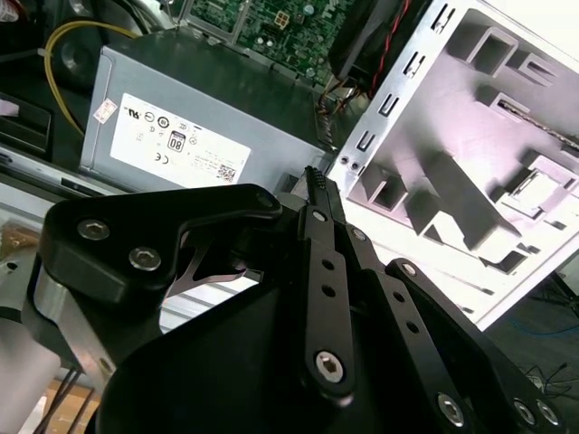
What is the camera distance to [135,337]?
0.07 metres

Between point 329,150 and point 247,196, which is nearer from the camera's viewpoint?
point 247,196

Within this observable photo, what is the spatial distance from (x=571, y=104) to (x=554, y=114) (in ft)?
0.05

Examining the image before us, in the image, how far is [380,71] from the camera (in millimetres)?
183

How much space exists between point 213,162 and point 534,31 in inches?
11.82

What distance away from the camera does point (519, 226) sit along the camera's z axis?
415 mm

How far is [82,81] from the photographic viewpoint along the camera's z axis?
0.34 metres

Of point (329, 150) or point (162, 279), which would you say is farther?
point (329, 150)

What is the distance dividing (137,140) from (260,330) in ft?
0.57

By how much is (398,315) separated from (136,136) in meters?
0.18

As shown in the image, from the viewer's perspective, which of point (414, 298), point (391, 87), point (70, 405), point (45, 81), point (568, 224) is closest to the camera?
point (414, 298)

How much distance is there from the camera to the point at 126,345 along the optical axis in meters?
0.07

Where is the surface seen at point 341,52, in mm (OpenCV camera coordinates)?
(35, -108, 239)

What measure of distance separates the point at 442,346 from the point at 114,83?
0.20m

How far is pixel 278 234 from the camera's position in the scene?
0.12 m

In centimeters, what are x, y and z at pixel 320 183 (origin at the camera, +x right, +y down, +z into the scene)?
(1.4, -1.3, 16.0)

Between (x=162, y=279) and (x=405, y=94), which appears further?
(x=405, y=94)

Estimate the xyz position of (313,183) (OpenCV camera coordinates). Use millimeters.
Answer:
(11, -13, 157)

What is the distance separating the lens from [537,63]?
11.83 inches

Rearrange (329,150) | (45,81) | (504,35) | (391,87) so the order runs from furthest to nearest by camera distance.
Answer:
(45,81)
(504,35)
(329,150)
(391,87)

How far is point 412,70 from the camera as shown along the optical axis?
173mm

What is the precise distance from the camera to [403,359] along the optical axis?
7.5cm
